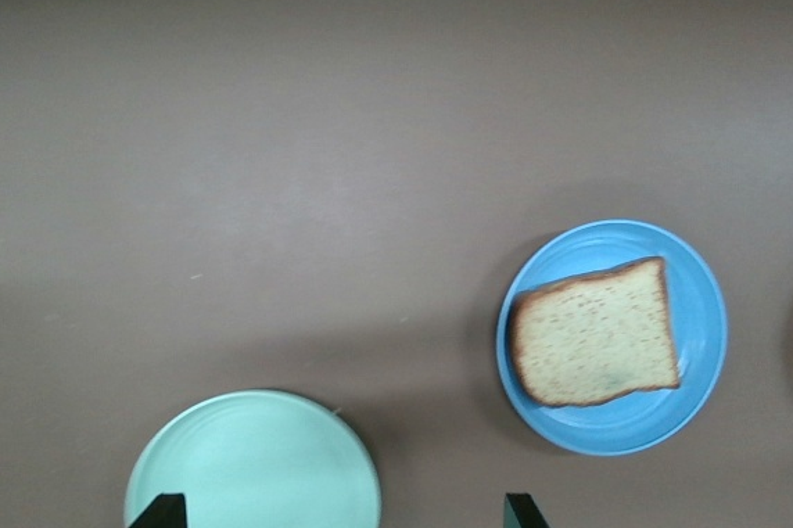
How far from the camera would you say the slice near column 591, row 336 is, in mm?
445 mm, roughly.
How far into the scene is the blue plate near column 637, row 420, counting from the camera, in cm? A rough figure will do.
Somewhere near 46 cm.
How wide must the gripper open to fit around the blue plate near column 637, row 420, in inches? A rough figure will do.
My estimate is 8 in.
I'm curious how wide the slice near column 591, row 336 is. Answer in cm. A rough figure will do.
The slice near column 591, row 336: about 14 cm.
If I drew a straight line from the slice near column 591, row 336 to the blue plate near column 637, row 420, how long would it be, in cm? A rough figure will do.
Somewhere around 9 cm.
